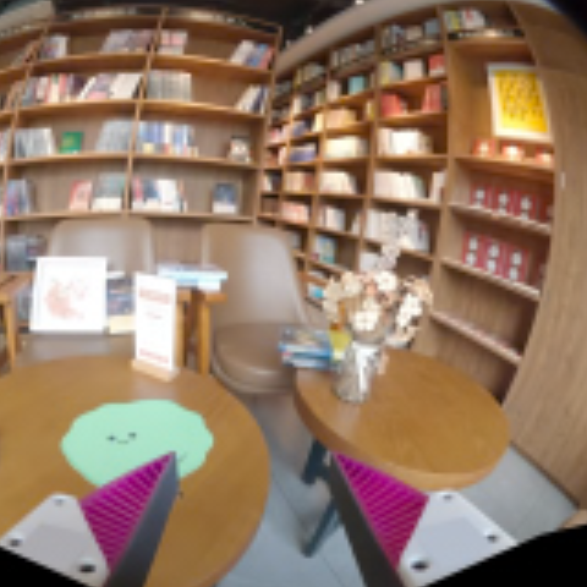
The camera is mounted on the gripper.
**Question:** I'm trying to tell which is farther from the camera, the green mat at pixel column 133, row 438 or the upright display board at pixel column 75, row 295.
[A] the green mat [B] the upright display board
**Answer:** B

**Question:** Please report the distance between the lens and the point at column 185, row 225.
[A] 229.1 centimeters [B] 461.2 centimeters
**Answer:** A

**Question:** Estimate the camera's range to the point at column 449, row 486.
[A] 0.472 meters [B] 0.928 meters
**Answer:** A

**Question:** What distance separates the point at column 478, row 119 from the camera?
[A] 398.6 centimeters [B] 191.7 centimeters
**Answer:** B

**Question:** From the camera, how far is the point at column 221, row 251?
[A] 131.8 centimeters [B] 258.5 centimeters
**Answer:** A

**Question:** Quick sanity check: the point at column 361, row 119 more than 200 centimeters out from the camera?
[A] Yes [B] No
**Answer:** A

